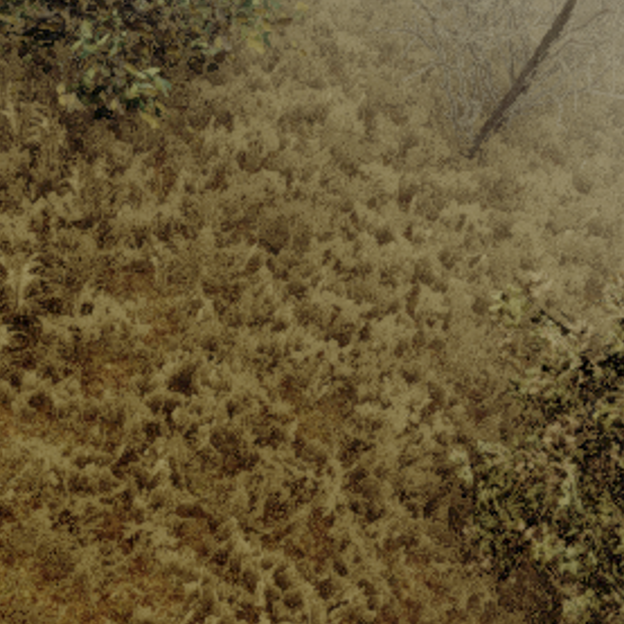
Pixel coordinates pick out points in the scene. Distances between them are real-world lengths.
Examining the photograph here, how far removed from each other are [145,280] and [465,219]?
3.65 meters

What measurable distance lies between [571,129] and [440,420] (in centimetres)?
645

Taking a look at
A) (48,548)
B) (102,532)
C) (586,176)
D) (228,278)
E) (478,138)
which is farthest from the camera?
(586,176)

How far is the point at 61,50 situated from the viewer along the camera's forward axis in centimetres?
783

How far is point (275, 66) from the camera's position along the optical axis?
9.40 m

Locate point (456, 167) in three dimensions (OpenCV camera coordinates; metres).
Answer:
(1.98, -1.97, 9.47)

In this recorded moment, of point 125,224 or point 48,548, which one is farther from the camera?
point 125,224

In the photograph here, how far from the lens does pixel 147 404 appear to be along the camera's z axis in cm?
609

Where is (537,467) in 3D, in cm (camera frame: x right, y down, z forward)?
(150, 101, 469)

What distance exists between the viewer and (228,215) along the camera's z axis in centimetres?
730

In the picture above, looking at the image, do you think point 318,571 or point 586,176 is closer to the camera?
point 318,571

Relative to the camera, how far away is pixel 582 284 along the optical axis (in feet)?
27.4

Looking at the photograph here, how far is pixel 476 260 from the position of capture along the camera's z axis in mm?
8478

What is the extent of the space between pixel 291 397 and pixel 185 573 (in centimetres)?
181

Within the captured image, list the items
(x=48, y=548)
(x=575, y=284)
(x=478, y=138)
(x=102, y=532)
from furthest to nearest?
(x=478, y=138) > (x=575, y=284) > (x=102, y=532) > (x=48, y=548)

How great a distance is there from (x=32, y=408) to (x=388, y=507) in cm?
287

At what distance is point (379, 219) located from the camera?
791 cm

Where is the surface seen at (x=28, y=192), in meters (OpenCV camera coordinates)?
(-2.60, -1.15, 6.96)

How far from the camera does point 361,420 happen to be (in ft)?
21.3

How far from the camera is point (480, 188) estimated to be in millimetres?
8623

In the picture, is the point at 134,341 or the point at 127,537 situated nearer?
the point at 127,537

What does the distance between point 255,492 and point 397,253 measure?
3145 mm

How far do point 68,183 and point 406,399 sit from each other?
3.95 metres
